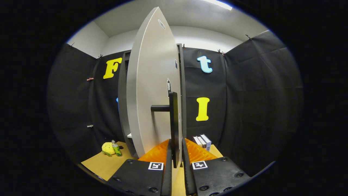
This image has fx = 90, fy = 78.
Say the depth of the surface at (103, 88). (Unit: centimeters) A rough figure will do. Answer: 76
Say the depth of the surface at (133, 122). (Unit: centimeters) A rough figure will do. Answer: 9
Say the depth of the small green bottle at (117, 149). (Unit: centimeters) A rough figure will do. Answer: 49
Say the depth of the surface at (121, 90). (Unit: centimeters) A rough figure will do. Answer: 39
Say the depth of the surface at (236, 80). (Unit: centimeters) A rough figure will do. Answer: 78
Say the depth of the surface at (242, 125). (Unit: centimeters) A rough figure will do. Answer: 68
